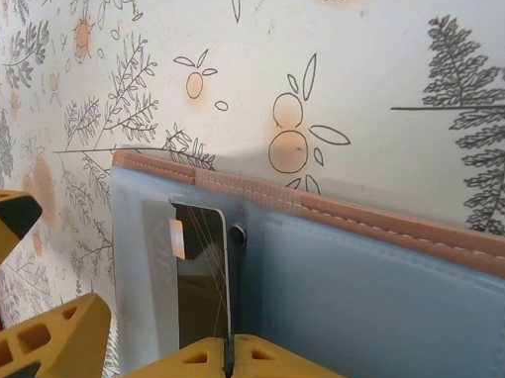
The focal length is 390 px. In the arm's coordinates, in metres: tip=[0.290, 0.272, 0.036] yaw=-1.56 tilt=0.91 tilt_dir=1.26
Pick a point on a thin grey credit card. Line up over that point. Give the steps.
Thin grey credit card: pixel (197, 276)
Where the gripper would land: (277, 335)
Gap right in the image ≈ -0.025 m
Gap up in the image ≈ 0.012 m
Image right, in the arm's axes = (cos(yaw), sin(yaw)) = (cos(-1.56), sin(-1.56)) = (0.011, -1.000)
Image up, in the arm's axes = (-sin(yaw), cos(yaw)) = (1.000, 0.011)
Move = gap right × image right + gap up × image up = -0.025 × (0.011, -1.000) + 0.012 × (1.000, 0.011) = (0.012, 0.025) m
New position = tip + move = (0.290, 0.272) + (0.012, 0.025) = (0.302, 0.297) m
Distance to move = √(0.012² + 0.025²) = 0.028 m
Lined up before the move (within 0.02 m)? 0.028 ≥ 0.02, so no
